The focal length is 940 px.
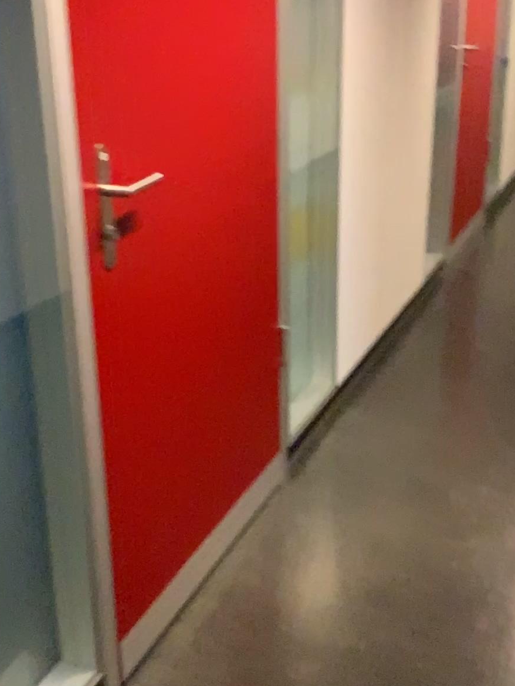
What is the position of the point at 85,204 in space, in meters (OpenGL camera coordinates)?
(-0.30, 0.24, -1.64)

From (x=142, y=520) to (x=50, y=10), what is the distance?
1078 mm

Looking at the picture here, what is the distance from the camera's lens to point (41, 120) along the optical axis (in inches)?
60.2

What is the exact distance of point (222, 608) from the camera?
2246mm

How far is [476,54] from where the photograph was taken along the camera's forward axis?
4.92 metres

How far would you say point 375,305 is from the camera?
3688 mm

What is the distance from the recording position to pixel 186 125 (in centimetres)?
198

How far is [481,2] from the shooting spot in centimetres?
480

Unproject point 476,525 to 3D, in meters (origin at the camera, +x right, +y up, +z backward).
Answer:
(0.59, -0.49, -2.58)

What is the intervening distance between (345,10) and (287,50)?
0.23 m

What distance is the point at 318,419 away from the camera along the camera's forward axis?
3.13m

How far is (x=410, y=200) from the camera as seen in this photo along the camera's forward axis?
13.1ft

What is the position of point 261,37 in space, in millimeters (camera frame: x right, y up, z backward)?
(9, 751, -2299)

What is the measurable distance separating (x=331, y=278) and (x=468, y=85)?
2.32 m

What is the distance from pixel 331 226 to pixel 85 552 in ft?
4.89

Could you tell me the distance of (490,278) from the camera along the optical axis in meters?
4.62

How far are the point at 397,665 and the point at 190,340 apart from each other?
839mm

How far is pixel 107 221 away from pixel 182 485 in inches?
29.5
